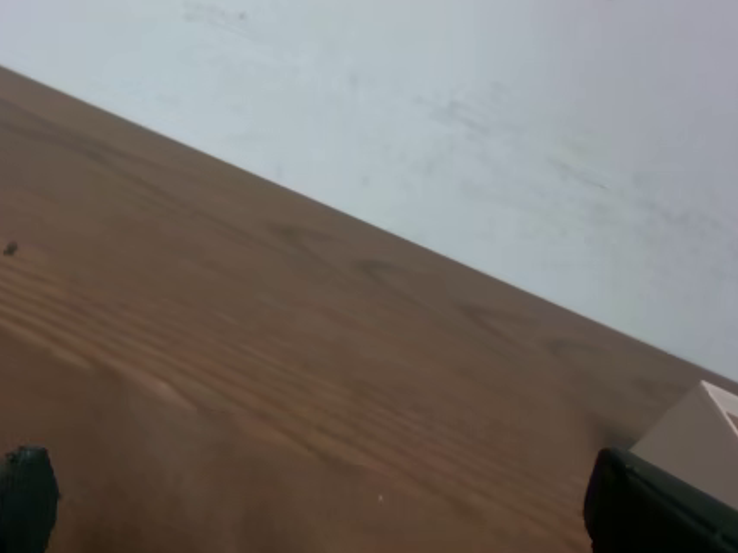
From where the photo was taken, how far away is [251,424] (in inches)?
12.52

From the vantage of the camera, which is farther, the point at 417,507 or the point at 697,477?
the point at 697,477

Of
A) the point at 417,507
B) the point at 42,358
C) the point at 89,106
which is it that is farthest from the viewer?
the point at 89,106

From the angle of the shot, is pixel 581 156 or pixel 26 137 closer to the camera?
pixel 26 137

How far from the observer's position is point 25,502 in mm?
83

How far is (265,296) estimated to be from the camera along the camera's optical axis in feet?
1.397

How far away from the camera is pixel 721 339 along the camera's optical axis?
26.54 inches

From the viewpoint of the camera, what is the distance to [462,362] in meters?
0.473

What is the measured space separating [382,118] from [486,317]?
0.724 feet

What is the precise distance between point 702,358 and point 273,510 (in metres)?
0.595

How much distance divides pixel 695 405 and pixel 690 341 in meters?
0.338

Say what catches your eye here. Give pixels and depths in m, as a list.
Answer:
- container (723, 444): 0.345 m

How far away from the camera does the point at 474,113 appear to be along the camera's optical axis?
0.558 m

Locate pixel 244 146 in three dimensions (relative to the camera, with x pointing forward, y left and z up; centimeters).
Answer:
(58.3, 13.2, 13.8)

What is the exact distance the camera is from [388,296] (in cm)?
50.7

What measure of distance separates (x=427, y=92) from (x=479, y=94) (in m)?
0.049

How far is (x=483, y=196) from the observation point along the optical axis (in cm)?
59.9

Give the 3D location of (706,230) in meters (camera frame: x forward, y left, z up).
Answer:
(0.608, -0.343, 0.047)
